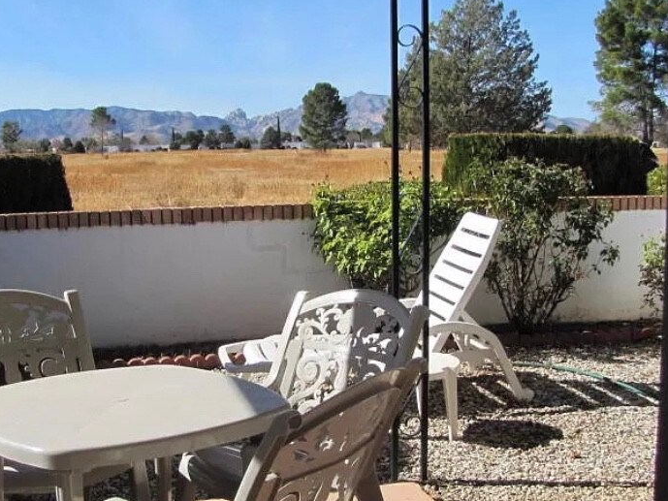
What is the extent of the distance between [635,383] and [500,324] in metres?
1.33

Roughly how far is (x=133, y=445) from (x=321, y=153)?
1009cm

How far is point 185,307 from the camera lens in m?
5.77

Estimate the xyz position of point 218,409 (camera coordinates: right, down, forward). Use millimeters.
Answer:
(-303, 417, 2128)

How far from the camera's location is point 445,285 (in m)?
4.84

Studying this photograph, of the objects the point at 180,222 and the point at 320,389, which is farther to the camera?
the point at 180,222

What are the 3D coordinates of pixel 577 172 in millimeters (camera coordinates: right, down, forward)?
(1727, -552, 5911)

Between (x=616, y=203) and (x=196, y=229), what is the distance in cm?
326

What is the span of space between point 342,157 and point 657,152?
4.08 metres

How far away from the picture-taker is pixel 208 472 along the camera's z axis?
2.42 meters

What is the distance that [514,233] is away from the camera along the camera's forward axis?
5.80 meters

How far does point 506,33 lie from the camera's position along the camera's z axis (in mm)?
22746

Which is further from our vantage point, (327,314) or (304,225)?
(304,225)

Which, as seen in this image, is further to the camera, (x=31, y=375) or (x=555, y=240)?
(x=555, y=240)

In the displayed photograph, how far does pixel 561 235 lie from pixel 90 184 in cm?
484

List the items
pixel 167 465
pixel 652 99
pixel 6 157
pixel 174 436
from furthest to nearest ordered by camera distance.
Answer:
pixel 652 99, pixel 6 157, pixel 167 465, pixel 174 436

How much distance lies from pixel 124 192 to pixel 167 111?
247 inches

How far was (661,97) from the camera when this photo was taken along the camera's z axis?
1861 cm

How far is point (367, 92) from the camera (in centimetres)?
1627

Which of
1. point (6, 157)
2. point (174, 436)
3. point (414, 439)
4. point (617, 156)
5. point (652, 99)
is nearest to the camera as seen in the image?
point (174, 436)

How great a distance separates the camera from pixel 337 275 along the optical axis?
19.6 ft

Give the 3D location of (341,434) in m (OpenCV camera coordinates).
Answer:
(0.01, 0.36, 1.61)

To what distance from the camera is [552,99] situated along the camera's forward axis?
74.0 ft
